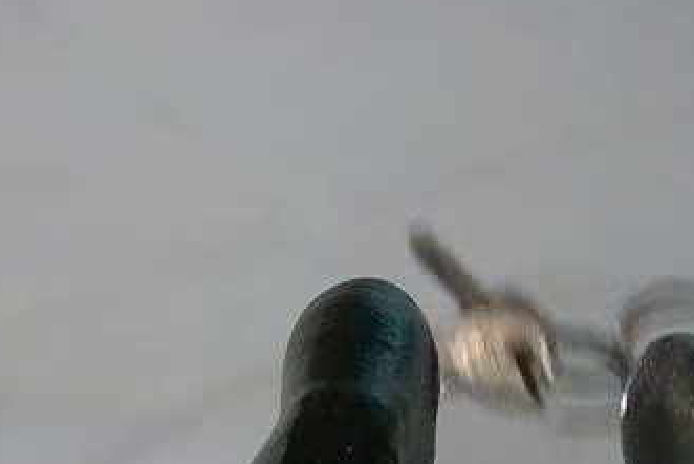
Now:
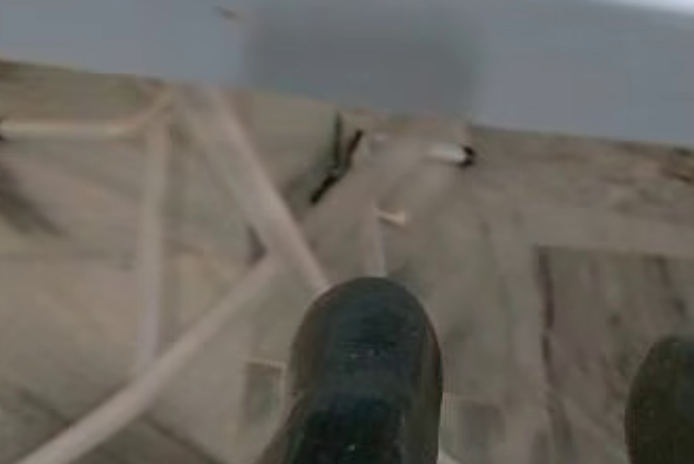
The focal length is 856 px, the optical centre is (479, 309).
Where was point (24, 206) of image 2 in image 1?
out of view
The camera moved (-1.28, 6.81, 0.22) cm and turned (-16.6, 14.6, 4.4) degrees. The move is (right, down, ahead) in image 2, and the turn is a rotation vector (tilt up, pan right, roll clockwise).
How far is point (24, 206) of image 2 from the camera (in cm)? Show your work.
Match in image 1: out of view, so can't triangulate
Depth by eye ≈ 94.5 cm
